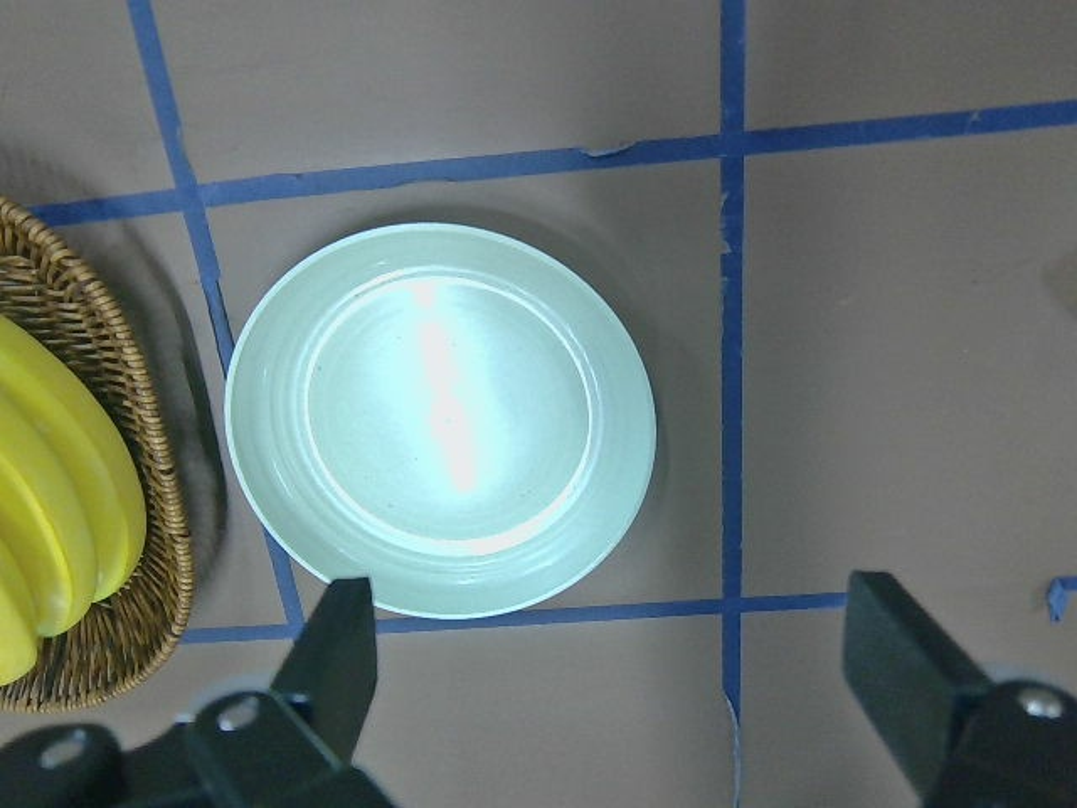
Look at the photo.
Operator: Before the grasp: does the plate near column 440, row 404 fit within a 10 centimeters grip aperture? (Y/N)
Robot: N
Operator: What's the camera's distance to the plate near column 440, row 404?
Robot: Depth: 14.8 inches.
